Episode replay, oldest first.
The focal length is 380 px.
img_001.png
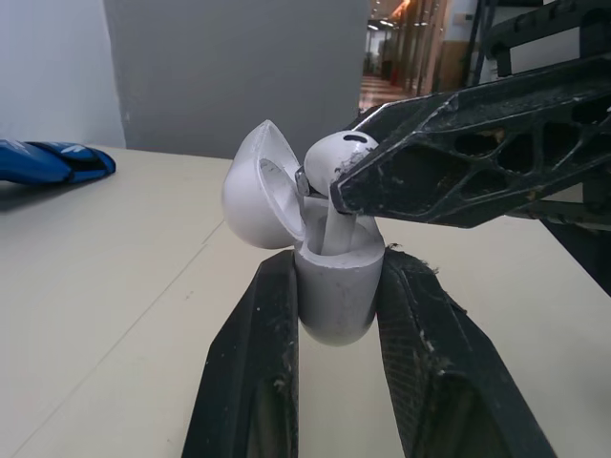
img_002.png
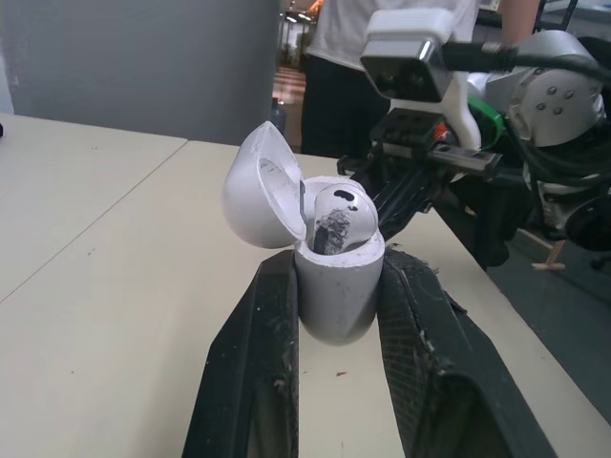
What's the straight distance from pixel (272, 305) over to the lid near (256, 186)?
0.025 metres.
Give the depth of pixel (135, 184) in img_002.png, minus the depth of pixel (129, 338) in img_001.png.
0.209 metres.
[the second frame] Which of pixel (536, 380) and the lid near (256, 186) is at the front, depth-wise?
The lid near (256, 186).
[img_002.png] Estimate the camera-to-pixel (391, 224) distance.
0.204 metres.
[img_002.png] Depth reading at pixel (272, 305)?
0.070 metres.
